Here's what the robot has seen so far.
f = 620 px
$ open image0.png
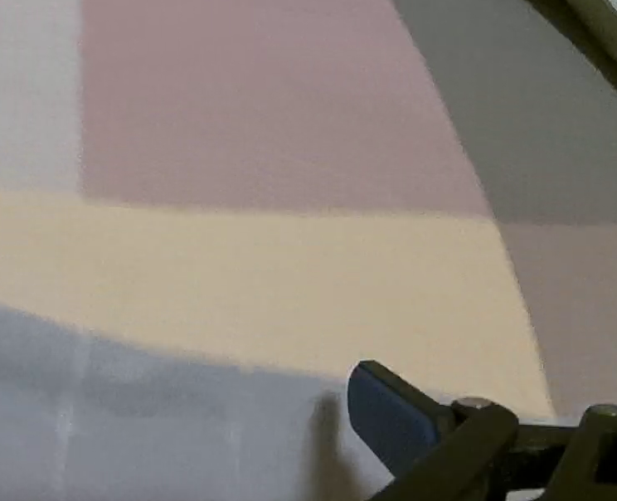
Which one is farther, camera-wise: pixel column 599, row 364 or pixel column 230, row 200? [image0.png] Pixel column 599, row 364.
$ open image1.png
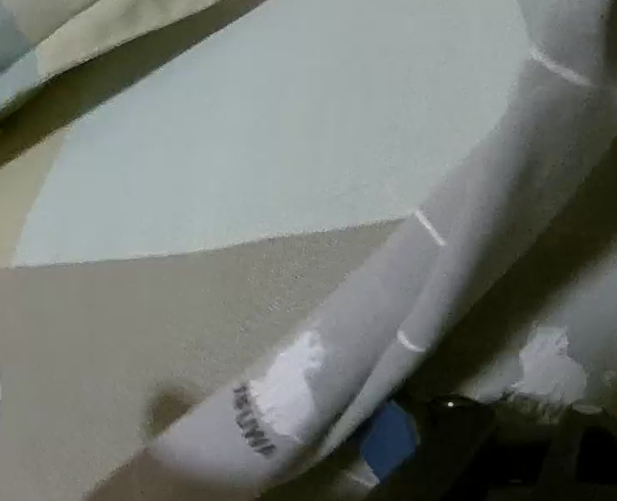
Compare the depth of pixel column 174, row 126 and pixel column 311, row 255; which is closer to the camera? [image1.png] Pixel column 311, row 255.
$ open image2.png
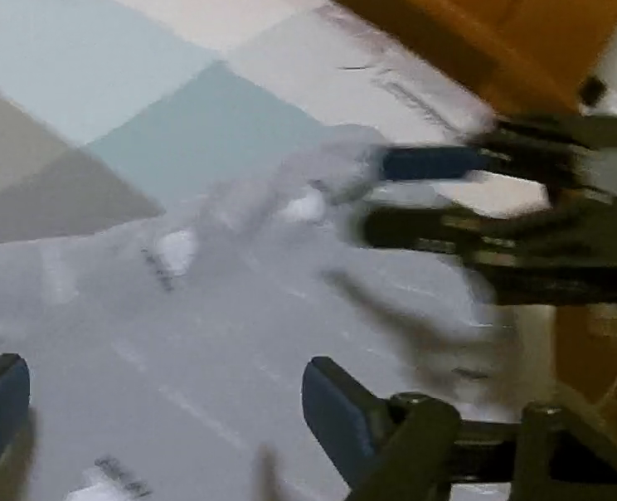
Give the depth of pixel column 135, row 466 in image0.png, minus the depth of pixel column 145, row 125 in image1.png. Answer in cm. -13.1 centimeters.
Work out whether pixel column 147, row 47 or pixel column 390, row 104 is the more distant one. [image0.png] Pixel column 390, row 104.
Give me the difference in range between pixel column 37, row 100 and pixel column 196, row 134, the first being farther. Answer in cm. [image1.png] Approx. 8.9 centimeters.
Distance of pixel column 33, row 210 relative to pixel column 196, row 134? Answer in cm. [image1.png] Approx. 10.1 centimeters.
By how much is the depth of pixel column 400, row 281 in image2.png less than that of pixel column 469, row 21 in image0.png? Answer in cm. 5.5 centimeters.
